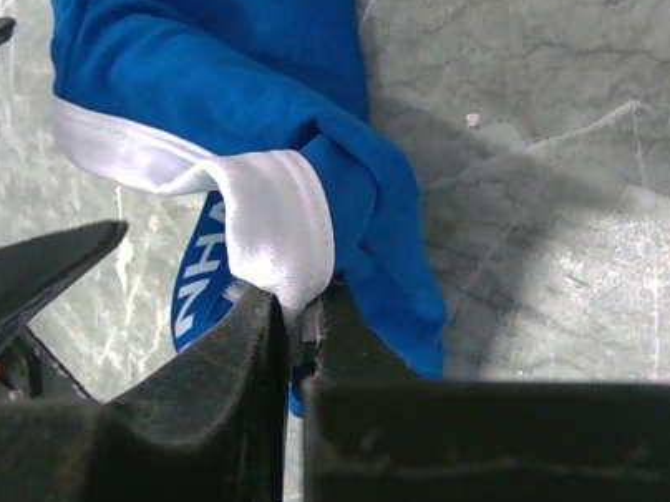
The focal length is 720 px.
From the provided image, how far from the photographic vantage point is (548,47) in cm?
17.4

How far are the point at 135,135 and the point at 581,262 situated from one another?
12.4 centimetres

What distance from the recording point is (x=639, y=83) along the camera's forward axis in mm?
160

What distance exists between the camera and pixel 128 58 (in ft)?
0.66

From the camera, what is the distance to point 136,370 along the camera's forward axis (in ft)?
1.35

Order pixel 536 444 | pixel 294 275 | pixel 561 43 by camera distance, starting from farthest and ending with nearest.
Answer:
1. pixel 561 43
2. pixel 294 275
3. pixel 536 444

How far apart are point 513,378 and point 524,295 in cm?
2.7

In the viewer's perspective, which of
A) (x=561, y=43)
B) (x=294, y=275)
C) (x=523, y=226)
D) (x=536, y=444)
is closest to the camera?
(x=536, y=444)

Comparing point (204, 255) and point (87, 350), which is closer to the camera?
point (204, 255)

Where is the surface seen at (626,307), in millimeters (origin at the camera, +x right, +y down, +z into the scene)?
(71, 14, 178)

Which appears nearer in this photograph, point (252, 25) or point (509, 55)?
point (509, 55)

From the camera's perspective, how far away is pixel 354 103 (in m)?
0.22

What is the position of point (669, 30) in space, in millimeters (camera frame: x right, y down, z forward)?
(73, -48, 152)

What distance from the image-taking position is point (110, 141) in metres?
0.20

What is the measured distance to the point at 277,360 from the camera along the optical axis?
97 mm

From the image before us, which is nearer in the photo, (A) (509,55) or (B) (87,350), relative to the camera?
(A) (509,55)

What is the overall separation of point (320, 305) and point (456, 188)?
0.10 metres

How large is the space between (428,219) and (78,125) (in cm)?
10.8

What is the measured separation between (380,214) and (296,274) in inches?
1.77

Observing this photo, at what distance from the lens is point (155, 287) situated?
1.207ft

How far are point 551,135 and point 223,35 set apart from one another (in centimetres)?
10.6

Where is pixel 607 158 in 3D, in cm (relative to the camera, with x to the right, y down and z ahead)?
(6.5, -2.2, 17.0)

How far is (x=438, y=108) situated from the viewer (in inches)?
8.03
